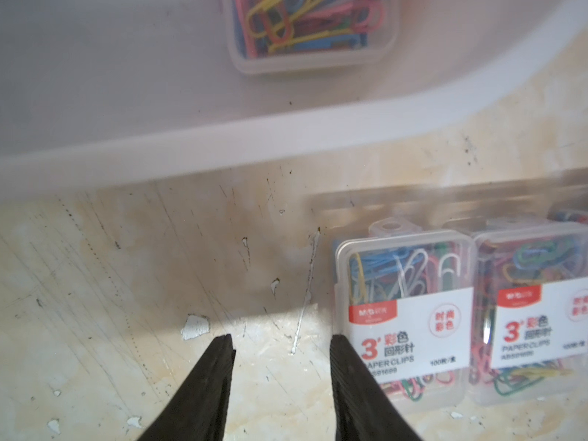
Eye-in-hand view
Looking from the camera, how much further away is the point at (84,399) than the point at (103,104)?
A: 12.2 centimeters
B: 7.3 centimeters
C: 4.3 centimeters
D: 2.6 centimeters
D
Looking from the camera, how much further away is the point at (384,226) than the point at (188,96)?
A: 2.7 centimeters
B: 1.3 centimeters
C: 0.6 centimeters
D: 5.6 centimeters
A
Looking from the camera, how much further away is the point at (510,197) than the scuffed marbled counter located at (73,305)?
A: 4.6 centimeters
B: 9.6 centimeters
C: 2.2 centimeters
C
